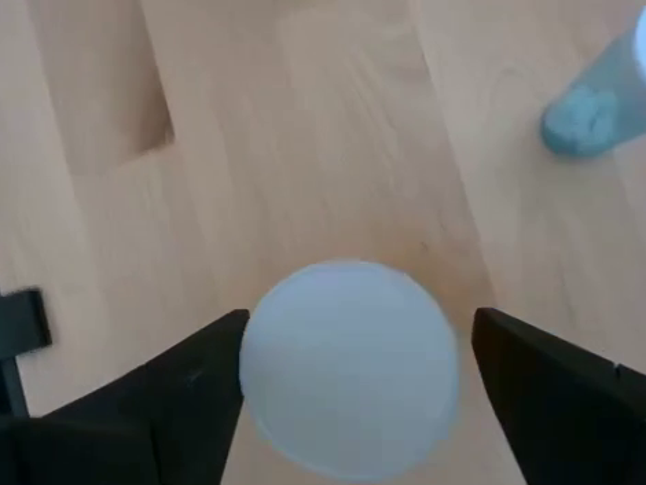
Query: Seen through the back of a slide of this image, which side holds the pale blue bottle @ (x=613, y=102), left or right?
Result: Left.
Query: To centre the pale blue bottle @ (x=613, y=102), which direction would be productive to pan, left or right?
Result: Right.
